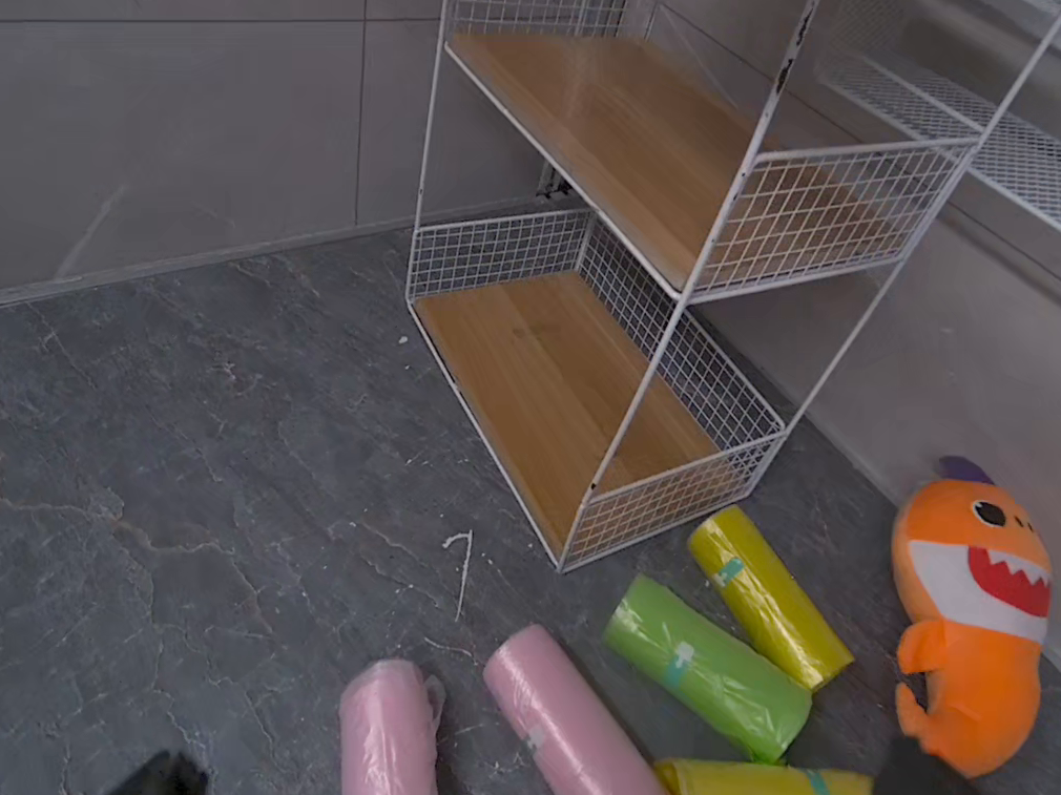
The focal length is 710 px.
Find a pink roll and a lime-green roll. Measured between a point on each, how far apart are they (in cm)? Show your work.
Pink roll: at (598, 774), depth ~ 39.4 cm
Lime-green roll: at (661, 633), depth ~ 45.9 cm
Gap in the image plane ~ 6.8 cm
Depth gap = 45.9 - 39.4 = 6.5 cm
Distance = sqrt(gap in the image plane**2 + depth gap**2) = sqrt(6.8**2 + 6.5**2) = 9.4 cm
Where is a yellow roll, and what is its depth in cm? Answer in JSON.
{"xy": [787, 629], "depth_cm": 49.1}
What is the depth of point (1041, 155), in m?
0.478
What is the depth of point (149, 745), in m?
0.387
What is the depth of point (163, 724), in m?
0.396
